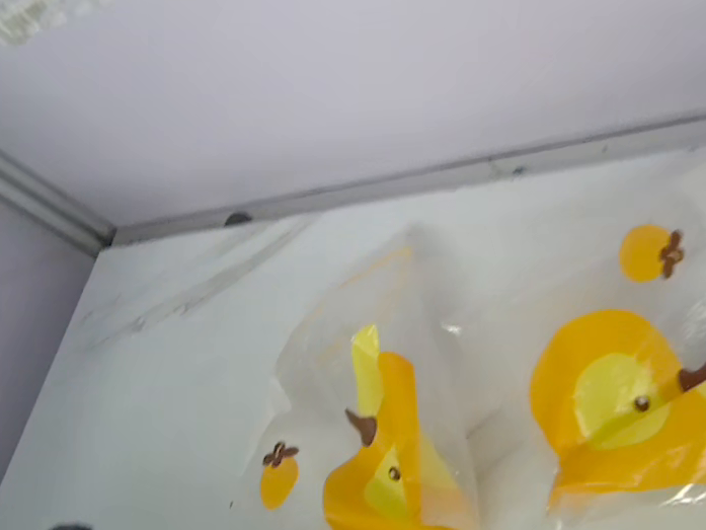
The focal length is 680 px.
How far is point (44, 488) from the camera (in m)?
0.584
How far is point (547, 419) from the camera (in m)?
0.337
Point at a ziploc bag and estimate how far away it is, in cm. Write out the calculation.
Pixel: (366, 480)
Endpoints: (256, 456), (461, 427)
Size in pixels = sqrt((461 - 256)^2 + (456 - 427)^2) = 207 px
Actual size: about 12.2 cm
Depth = focal length * actual size / size in pixels = 680 * 12.2 / 207 = 40.1 cm
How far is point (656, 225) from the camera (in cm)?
32.5
